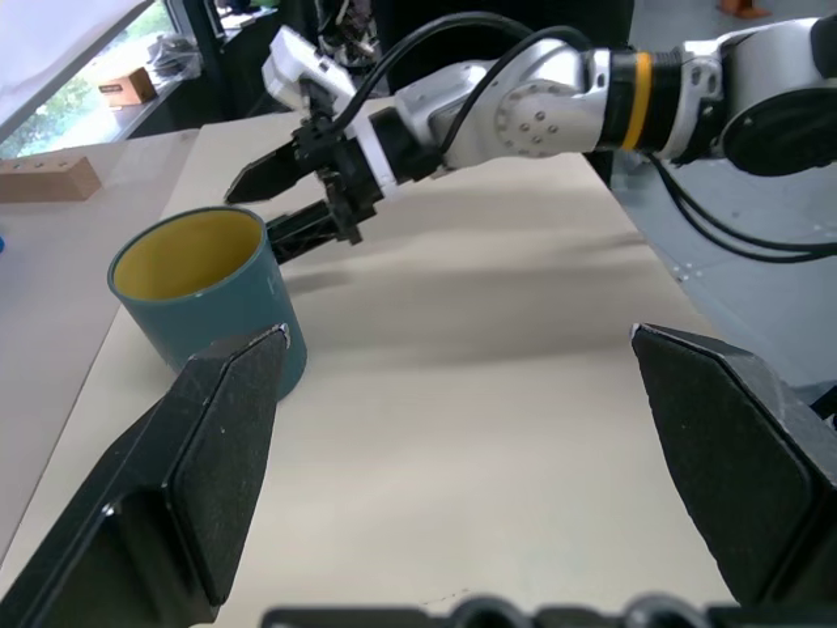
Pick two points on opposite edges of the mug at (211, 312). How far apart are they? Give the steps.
Real size ≈ 8.0 cm
Endpoints: (145, 335), (286, 287)
Size in the image = sqrt((286 - 145)^2 + (335 - 287)^2) = 149 px
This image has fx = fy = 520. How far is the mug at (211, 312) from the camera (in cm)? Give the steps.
Distance from the camera = focal length * real size / size in the image = 520 * 8.0 / 149 = 27.9 cm
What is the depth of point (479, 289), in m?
0.361
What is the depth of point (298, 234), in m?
0.339
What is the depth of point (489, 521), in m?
0.246
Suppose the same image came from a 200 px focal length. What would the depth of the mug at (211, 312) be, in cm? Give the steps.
Distance from the camera = focal length * real size / size in the image = 200 * 8.0 / 149 = 10.7 cm
